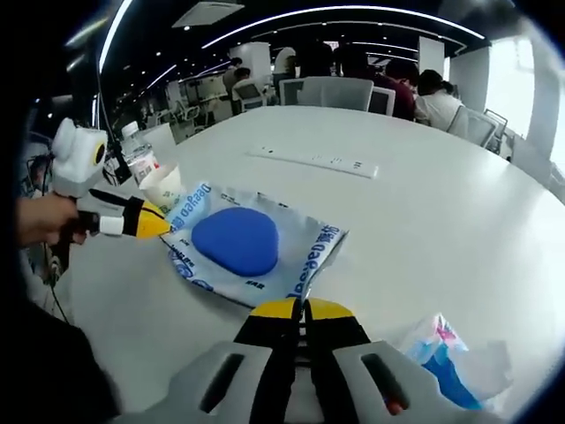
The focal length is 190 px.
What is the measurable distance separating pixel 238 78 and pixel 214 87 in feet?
7.56

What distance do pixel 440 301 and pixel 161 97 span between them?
5.82 meters

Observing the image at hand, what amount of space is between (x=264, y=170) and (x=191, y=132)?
435.1 cm

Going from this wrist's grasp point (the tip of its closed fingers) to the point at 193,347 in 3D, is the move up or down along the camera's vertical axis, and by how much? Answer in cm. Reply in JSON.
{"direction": "down", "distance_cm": 7.6}

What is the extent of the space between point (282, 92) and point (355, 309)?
200.4 cm

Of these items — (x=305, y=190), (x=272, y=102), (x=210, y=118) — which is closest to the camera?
(x=305, y=190)

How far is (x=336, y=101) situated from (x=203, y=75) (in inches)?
195.30

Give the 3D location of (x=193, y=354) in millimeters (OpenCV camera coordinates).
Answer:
(-101, 136, 123)

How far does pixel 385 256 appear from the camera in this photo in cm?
19.7

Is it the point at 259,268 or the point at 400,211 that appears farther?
the point at 400,211

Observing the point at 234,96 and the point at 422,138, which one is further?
the point at 234,96

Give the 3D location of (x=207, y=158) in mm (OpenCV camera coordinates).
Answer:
(-250, -158, 457)

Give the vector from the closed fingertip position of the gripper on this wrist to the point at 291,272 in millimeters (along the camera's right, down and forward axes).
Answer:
(-16, 0, 49)

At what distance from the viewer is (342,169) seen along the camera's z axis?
1.124ft

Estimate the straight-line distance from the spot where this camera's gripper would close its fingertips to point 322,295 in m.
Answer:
0.05

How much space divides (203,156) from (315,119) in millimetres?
436

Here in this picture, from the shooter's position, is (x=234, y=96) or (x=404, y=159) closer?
(x=404, y=159)

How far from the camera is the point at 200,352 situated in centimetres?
12.6

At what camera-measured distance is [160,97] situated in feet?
10.36

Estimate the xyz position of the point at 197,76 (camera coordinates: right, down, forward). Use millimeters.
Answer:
(-2743, -3825, 3486)

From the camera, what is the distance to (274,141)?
485 millimetres

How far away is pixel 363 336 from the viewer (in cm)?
6.4

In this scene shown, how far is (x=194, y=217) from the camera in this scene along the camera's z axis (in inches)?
9.02

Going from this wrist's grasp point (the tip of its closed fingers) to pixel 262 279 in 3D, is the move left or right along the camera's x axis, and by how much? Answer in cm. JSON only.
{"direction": "left", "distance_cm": 4.5}

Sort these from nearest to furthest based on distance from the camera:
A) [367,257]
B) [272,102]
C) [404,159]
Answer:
[367,257] < [404,159] < [272,102]

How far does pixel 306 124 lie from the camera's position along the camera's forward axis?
59.6 centimetres

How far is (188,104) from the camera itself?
3.79 m
